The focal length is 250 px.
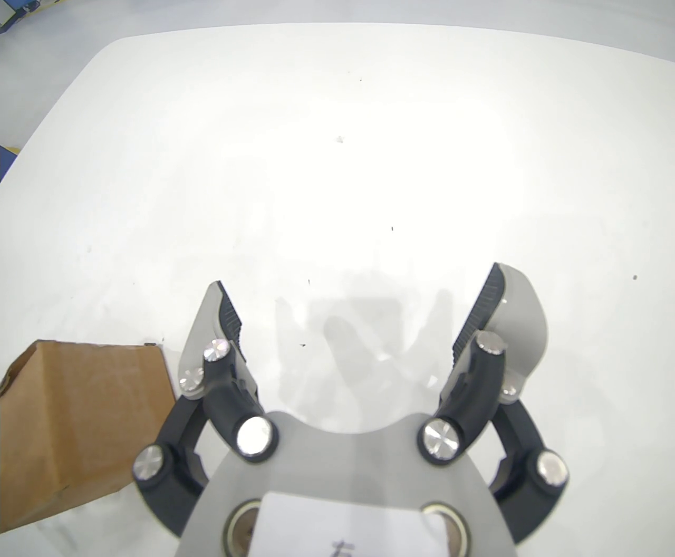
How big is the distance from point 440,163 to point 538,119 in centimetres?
9.6

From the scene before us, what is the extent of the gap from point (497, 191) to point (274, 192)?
186mm

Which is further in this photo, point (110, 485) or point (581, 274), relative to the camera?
point (581, 274)

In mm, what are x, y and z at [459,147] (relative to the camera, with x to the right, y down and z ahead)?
(100, -99, 216)

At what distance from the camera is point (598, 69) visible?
0.731 feet

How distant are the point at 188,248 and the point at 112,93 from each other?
0.330m

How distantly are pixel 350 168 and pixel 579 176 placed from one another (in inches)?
7.16

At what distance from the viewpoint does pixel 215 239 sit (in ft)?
0.734

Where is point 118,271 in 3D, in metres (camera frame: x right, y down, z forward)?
(-0.215, 0.007, 0.230)

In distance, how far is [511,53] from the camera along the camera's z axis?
0.244 m

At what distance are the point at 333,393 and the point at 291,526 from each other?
0.428ft

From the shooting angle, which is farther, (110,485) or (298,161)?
(298,161)

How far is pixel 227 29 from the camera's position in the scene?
34.2 cm

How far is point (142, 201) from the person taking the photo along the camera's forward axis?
25.4cm

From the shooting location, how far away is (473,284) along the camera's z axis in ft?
0.585

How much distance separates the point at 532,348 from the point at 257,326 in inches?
6.73

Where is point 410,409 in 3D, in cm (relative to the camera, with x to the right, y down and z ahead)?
(4.3, 9.2, 15.8)

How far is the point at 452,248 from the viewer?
7.43 inches

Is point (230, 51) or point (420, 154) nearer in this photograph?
point (420, 154)

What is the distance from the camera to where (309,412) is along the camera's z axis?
0.546 ft

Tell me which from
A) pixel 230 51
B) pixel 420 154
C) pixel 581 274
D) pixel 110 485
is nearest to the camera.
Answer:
pixel 110 485

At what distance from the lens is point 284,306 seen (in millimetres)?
193

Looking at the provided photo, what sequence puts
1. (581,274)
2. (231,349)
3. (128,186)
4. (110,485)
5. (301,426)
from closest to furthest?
(301,426) → (231,349) → (110,485) → (581,274) → (128,186)
